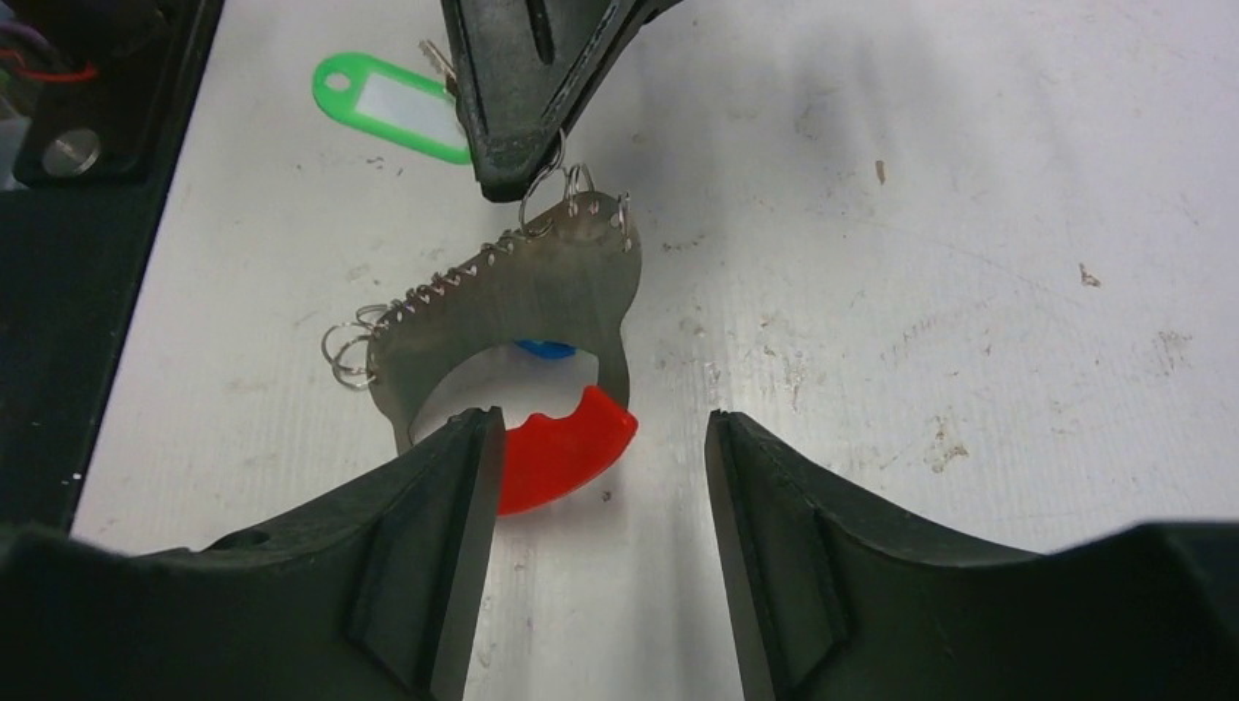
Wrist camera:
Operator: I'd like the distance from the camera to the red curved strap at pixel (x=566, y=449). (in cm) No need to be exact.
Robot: 19 cm
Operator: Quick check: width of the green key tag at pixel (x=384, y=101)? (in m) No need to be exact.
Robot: 0.02 m
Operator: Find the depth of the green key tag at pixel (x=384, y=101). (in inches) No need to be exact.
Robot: 7 in
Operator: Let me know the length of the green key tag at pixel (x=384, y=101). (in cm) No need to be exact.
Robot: 4 cm
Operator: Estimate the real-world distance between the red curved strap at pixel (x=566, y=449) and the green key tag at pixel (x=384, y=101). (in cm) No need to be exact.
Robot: 11 cm
